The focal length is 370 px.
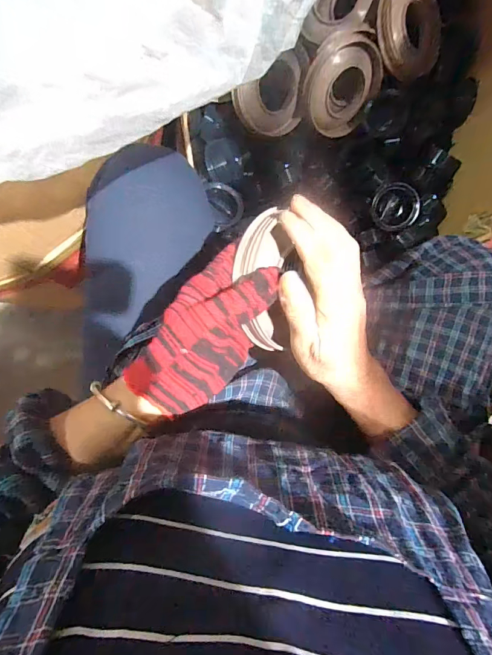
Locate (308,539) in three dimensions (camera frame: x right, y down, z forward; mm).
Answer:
(32, 110, 183)

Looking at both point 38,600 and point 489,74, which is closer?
point 38,600

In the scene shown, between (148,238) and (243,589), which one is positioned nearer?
(243,589)

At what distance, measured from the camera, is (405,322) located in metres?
0.428

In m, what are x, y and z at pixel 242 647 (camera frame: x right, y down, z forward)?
(-0.002, 0.121, 0.131)

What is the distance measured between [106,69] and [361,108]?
1.691 feet

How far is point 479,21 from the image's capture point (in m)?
0.610

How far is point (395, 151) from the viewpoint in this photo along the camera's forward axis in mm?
614

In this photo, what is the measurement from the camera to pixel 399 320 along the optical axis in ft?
1.424

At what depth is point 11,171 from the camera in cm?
22.2

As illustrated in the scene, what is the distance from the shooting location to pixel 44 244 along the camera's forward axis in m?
0.404

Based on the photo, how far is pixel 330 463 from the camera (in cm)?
24.6

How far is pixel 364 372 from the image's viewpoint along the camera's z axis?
322 millimetres

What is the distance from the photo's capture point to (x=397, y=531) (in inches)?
7.55

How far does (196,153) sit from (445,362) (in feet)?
1.496

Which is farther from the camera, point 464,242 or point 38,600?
point 464,242

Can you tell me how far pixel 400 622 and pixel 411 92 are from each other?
71.8cm

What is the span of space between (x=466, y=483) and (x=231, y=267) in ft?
0.860

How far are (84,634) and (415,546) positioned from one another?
15.8cm

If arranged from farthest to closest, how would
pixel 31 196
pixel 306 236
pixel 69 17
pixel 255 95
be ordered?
1. pixel 255 95
2. pixel 31 196
3. pixel 306 236
4. pixel 69 17

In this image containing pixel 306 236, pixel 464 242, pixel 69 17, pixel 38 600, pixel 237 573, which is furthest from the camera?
pixel 464 242

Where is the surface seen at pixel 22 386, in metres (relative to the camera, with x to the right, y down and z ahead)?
(-0.486, 0.131, 0.785)

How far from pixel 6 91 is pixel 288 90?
0.466m
